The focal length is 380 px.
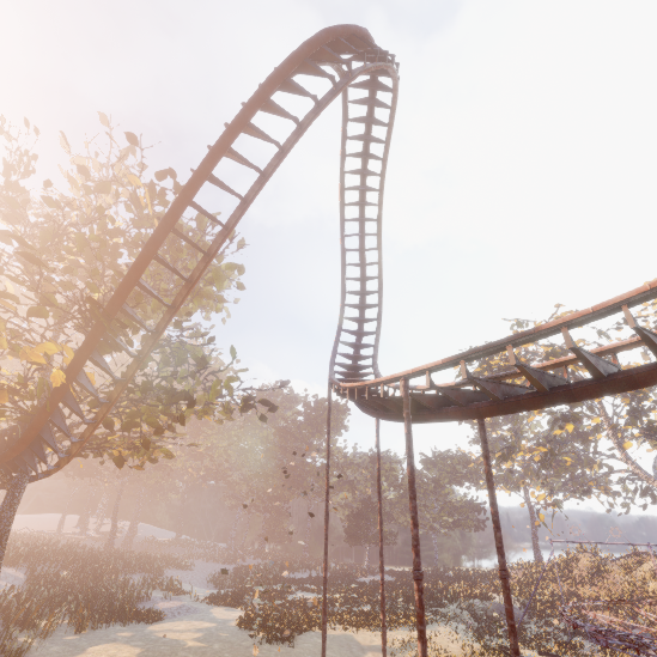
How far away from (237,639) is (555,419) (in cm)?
3386

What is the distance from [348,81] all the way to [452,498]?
240 feet

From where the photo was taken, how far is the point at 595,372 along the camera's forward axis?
6408 mm

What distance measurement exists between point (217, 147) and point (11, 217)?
8.57m

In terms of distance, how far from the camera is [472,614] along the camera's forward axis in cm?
2873

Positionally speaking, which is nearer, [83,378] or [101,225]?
[83,378]

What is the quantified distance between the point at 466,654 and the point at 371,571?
33.3m

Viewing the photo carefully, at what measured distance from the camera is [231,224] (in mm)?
10838

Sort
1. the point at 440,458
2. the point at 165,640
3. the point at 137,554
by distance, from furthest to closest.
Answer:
1. the point at 440,458
2. the point at 137,554
3. the point at 165,640

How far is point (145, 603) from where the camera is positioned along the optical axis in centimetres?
2658

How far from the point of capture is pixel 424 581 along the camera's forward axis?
140 ft

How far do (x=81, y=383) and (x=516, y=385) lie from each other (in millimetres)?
11751

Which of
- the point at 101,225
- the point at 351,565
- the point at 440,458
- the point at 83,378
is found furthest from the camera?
the point at 440,458

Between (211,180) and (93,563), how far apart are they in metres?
42.1

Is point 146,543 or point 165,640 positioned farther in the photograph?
point 146,543

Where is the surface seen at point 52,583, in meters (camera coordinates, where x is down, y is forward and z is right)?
(18.09, 25.85, -19.59)

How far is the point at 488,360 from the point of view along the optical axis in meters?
37.7

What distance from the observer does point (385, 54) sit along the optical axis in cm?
1342

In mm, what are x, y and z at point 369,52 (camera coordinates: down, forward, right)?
(-9917, 14342, 1444)

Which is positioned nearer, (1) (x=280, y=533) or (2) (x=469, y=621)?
(2) (x=469, y=621)

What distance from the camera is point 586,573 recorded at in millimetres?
38041

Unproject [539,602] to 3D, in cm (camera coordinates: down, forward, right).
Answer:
(2507, 3416, 1916)

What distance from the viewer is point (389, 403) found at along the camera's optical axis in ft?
35.5
